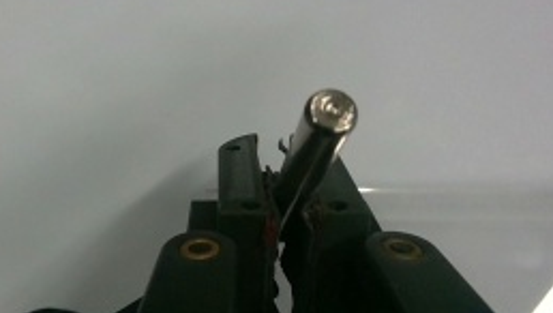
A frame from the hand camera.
**Question:** Which is farther out, point <133, 129> or point <243, 299>?
**Answer:** point <133, 129>

**Question:** I want to know how far point <103, 106> is from the camera.
**Answer:** about 5.3 in

**Question:** Give me the range from the camera to point <208, 50>.
**Answer:** about 5.9 in

**Question:** Estimate the real-world distance between point <208, 50> and point <316, 148>.
**Answer:** about 3.4 in

